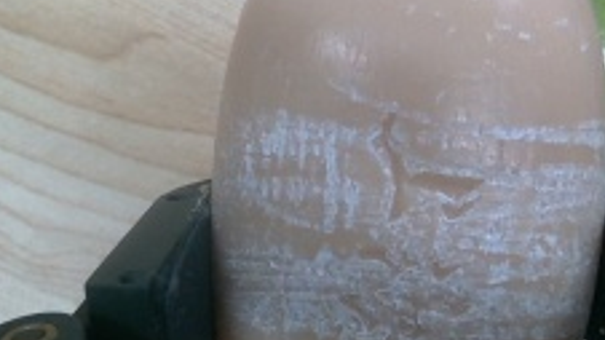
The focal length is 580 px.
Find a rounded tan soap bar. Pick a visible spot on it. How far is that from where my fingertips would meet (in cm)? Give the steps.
Where the fingertips would meet: at (409, 237), depth ≈ 11.2 cm
Rounded tan soap bar: at (408, 204), depth ≈ 7.0 cm
Forward = object depth - fingertip depth = 7.0 - 11.2 = -4.2 cm
Right of the fingertips ≈ -0.3 cm
Down from the fingertips ≈ -0.6 cm
Straight-line distance = sqrt(forward^2 + right^2 + down^2) = sqrt((-4.2)^2 + (-0.3)^2 + (-0.6)^2) = 4.3 cm
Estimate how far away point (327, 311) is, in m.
0.074
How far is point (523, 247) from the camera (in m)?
0.073
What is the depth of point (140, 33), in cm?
15.5
